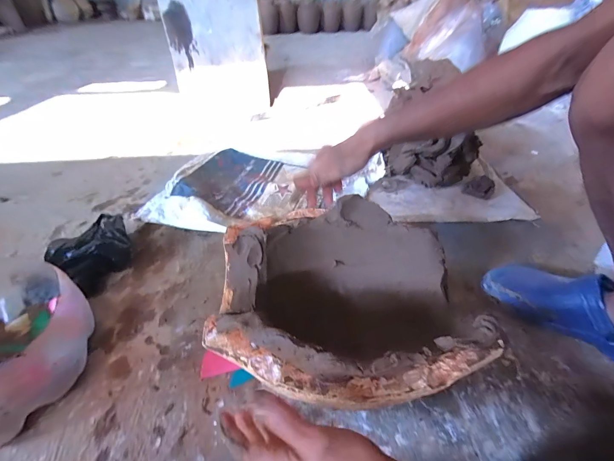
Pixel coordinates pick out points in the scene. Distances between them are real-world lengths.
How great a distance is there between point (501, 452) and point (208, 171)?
2.710 feet

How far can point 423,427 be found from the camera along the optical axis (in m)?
0.397

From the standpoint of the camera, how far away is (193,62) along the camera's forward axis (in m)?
1.152

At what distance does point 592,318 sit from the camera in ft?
1.482

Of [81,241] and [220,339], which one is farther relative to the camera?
[81,241]

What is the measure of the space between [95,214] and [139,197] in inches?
4.27

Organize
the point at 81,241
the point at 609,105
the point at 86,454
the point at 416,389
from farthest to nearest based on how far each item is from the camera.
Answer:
the point at 81,241
the point at 86,454
the point at 416,389
the point at 609,105

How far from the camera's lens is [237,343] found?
12.55 inches

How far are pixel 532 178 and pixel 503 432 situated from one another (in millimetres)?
739

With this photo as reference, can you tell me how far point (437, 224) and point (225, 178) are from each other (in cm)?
57.4

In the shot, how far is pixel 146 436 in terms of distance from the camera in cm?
38.2

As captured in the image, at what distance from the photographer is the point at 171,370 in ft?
1.468

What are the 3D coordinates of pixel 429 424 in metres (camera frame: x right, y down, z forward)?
(0.164, 0.261, 0.399)

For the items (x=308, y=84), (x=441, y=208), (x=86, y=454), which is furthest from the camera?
(x=308, y=84)

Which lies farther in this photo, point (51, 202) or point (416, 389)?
point (51, 202)

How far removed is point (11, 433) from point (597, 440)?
0.729m

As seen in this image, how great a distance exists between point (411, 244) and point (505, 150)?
761 mm

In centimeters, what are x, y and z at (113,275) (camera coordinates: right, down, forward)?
(-38.1, 8.9, 58.5)

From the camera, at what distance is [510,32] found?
1.381m

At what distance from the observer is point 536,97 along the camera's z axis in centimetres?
35.4

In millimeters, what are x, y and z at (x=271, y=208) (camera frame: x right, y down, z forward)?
(-90, -57, 765)

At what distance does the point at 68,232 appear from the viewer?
2.238ft
